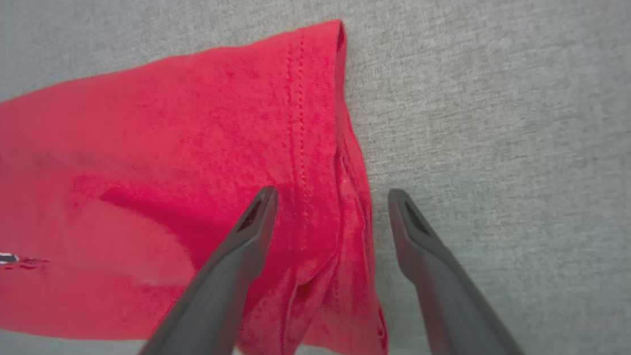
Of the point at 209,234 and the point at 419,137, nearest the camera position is the point at 419,137.
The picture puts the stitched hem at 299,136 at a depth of 11 cm.
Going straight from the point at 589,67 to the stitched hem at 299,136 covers 10 cm.
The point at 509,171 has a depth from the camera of 10 cm.
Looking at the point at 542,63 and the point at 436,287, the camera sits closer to the point at 436,287.
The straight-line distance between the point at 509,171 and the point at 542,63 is 4 cm.
